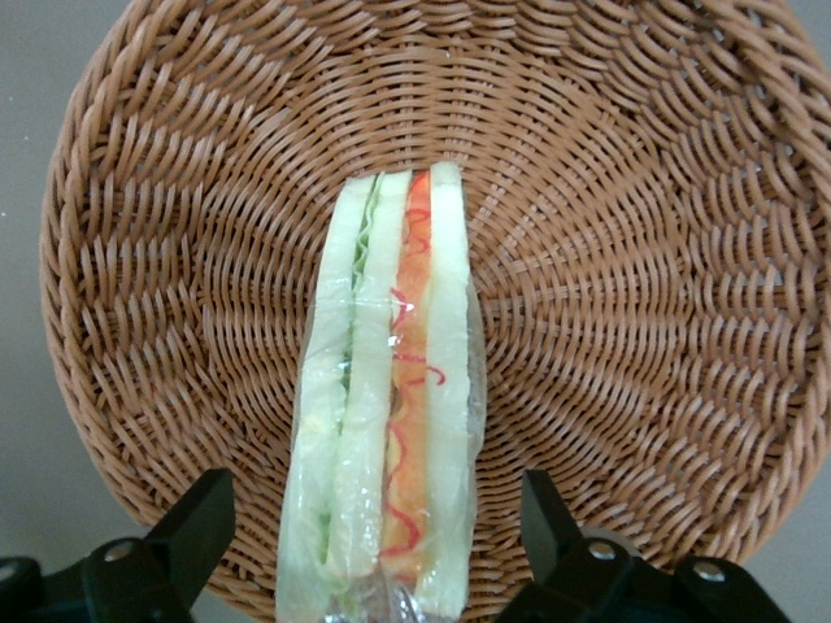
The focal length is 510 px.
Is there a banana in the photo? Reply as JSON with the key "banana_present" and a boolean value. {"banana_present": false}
In the wrist view, how should the gripper be shifted to sit in line with the basket weave @ (623, 260)? In mm, please. 97 millimetres right, then 68 millimetres up
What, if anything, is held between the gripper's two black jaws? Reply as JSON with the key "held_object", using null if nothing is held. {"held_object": null}
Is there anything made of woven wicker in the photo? Yes, there is a woven wicker basket.
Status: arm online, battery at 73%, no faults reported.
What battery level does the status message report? 73%
